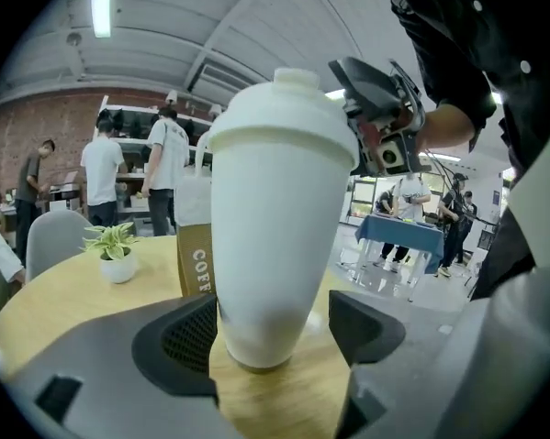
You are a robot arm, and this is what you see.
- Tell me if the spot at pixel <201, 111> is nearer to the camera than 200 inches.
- Yes
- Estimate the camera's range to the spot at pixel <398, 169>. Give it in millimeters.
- About 124 millimeters
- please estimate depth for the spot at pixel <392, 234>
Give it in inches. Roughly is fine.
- About 48 inches
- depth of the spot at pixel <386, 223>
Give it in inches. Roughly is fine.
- About 49 inches
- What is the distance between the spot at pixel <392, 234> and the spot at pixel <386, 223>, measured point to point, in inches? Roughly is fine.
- About 5 inches
